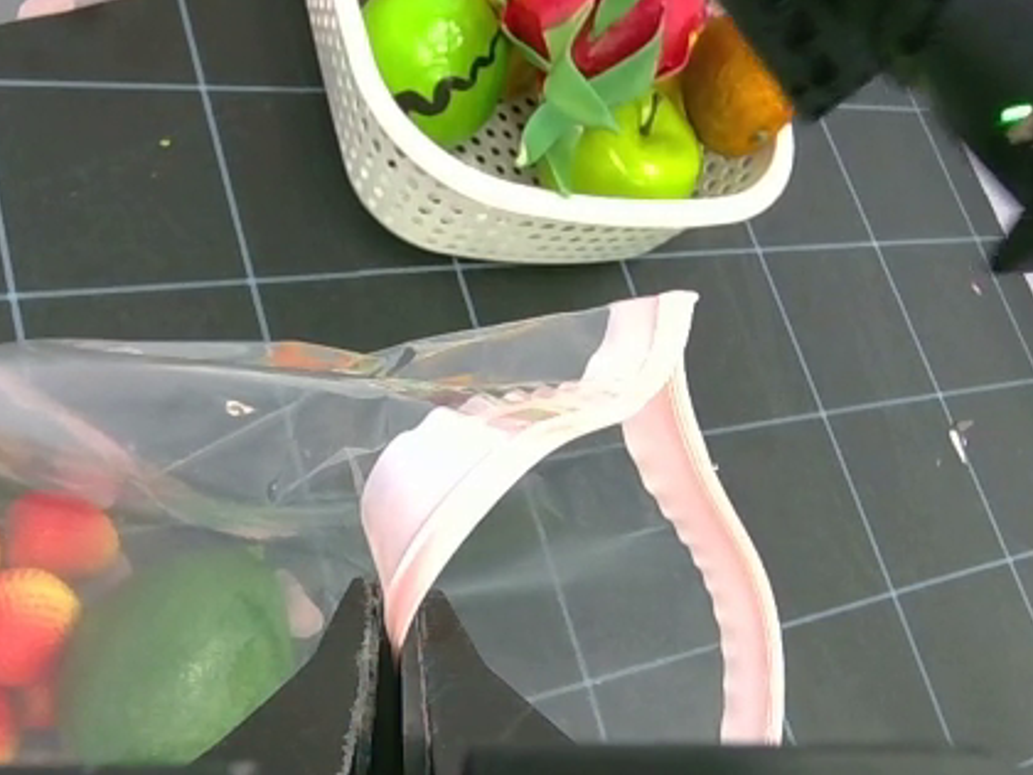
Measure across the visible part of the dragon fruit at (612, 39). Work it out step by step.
Physical size ≈ 8.5 cm
Opposite edges: (512, 39), (692, 39)
Size in pixels = 692 − 512 = 180 px
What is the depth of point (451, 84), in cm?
43.5
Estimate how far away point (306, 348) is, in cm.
44.2
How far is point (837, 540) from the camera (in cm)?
52.9
